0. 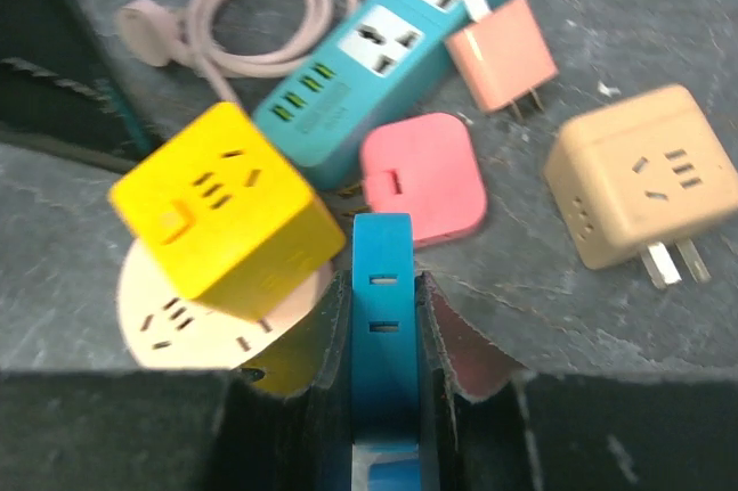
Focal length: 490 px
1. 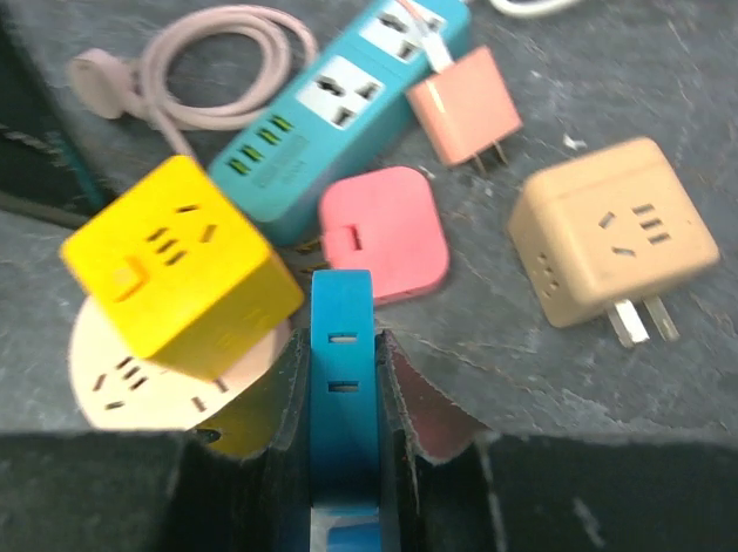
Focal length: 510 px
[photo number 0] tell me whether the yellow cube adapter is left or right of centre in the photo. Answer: left
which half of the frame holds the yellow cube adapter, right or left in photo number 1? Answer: left
